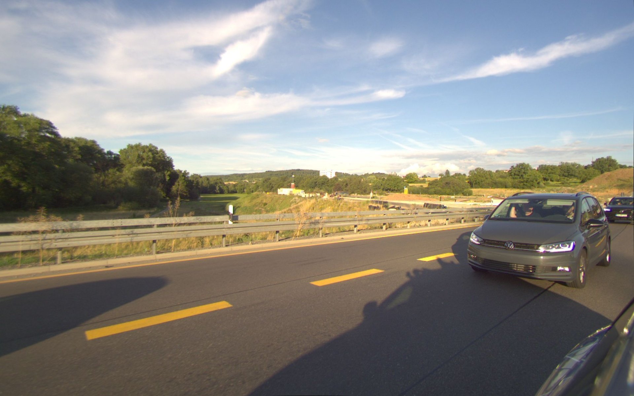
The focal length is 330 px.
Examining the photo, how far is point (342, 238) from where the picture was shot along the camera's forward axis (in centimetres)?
1197

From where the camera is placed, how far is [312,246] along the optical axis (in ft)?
32.7

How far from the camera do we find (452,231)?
1459 cm

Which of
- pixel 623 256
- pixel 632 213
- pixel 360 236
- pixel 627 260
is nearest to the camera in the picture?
pixel 627 260

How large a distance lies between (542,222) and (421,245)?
442cm

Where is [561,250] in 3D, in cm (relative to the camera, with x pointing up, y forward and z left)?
(-88, 534, -405)

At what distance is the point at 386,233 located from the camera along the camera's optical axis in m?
13.5

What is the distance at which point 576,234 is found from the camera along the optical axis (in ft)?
18.1

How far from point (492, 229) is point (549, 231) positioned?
35.5 inches

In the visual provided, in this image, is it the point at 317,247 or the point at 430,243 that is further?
the point at 430,243

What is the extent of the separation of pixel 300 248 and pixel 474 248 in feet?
15.9

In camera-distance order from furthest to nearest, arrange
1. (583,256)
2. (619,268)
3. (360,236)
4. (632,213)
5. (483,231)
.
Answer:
(632,213) > (360,236) > (619,268) > (483,231) > (583,256)

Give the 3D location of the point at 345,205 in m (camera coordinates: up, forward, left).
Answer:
(-2.61, 76.72, -7.61)

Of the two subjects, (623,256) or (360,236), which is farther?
(360,236)

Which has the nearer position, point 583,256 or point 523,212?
point 583,256

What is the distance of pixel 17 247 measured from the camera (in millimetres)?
6710

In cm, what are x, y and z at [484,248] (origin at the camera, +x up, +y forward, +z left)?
(-97, 610, -319)

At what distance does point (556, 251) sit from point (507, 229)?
0.83 metres

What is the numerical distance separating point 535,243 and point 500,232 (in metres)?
0.60

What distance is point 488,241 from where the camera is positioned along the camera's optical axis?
614 cm

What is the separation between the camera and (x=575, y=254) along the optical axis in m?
5.24

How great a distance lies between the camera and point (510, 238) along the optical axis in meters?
5.84

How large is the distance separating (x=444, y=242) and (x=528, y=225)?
526cm
